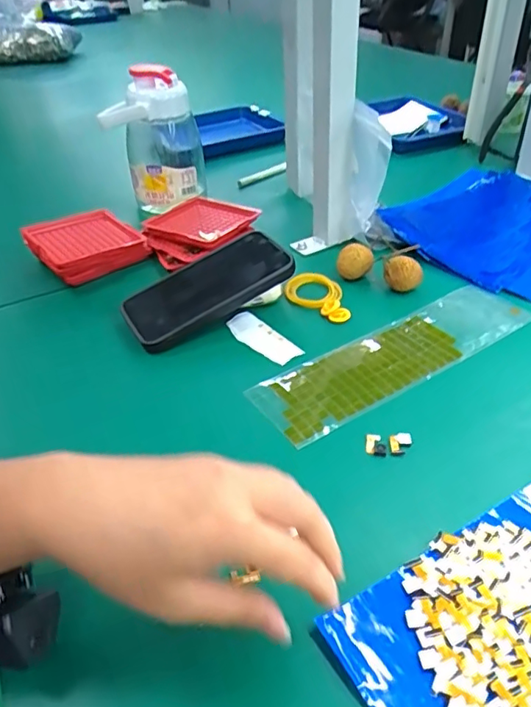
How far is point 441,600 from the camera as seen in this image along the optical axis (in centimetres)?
29.6

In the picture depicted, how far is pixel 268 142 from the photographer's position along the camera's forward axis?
945mm

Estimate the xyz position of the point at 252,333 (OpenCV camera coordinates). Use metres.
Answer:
(-0.012, -0.019, 0.500)

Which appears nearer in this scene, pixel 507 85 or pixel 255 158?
pixel 507 85

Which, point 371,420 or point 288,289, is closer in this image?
point 371,420

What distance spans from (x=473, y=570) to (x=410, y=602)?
0.141 feet

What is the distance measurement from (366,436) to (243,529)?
0.623 feet

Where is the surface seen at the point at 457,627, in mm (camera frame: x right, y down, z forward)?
(100, 143, 285)

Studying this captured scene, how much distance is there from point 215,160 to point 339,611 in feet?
2.444

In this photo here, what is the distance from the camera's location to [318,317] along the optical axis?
52.7 centimetres

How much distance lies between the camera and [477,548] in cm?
32.0

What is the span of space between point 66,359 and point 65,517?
1.183 feet

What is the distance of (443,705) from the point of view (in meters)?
0.259

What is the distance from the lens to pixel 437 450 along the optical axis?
0.384m

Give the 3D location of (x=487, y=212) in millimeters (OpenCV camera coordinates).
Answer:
(291, -184, 713)

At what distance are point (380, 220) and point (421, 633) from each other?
0.446 metres

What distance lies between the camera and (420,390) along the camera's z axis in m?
0.428

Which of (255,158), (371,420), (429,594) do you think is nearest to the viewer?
(429,594)

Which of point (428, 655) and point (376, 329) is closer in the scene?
point (428, 655)

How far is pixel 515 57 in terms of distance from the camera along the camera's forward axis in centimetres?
76.5

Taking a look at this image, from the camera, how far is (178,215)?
0.641 m

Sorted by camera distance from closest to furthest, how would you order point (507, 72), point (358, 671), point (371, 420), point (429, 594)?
point (358, 671), point (429, 594), point (371, 420), point (507, 72)

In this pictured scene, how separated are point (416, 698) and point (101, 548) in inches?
6.72
